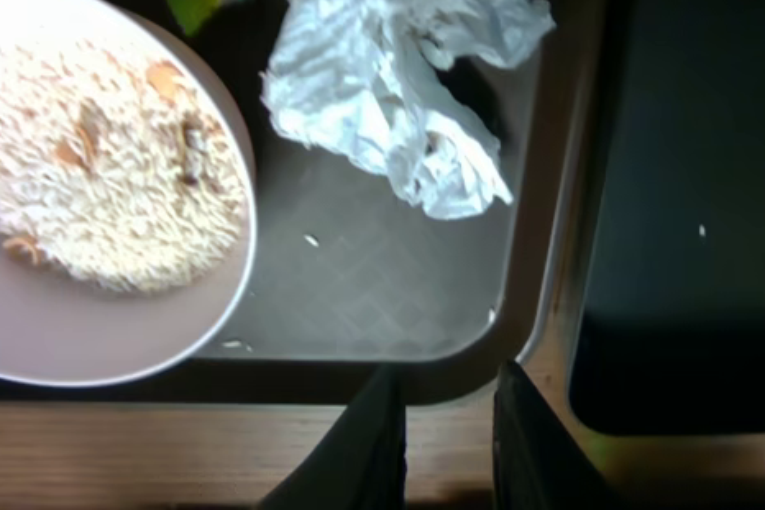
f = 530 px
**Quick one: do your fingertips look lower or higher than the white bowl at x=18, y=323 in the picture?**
Lower.

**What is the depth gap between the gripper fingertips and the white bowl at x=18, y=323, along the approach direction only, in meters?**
0.066 m.

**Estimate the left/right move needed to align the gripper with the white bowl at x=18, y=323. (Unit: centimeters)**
Left: 13.6 cm.

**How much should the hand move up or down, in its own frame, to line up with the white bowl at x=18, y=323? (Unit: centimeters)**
Down: 3.1 cm.

